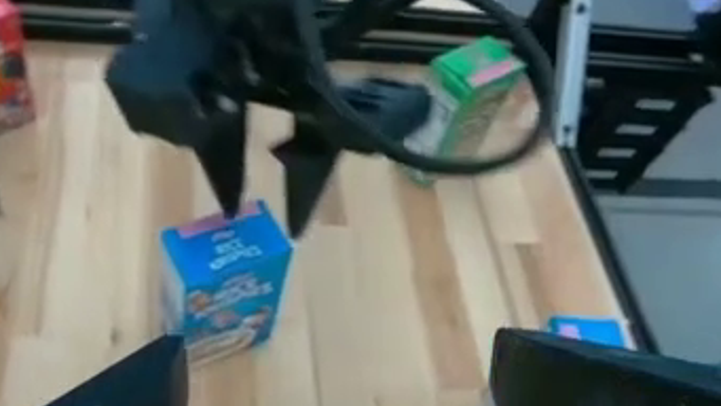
> Left or right of the claw is the blue cereal box seen at (229, 284)?
left
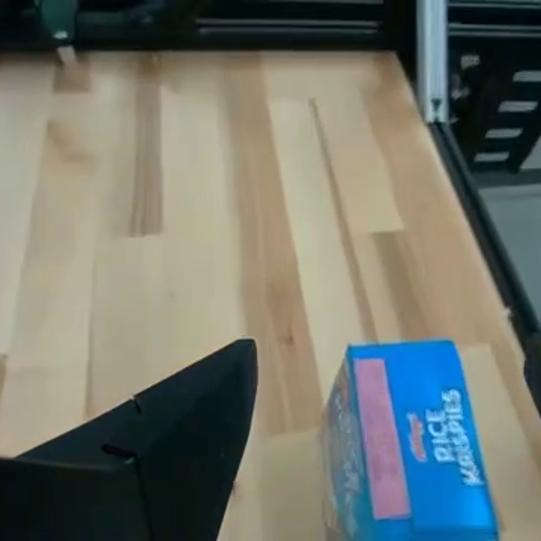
> Left or right of the claw is the box seen at (409, 442)?
right
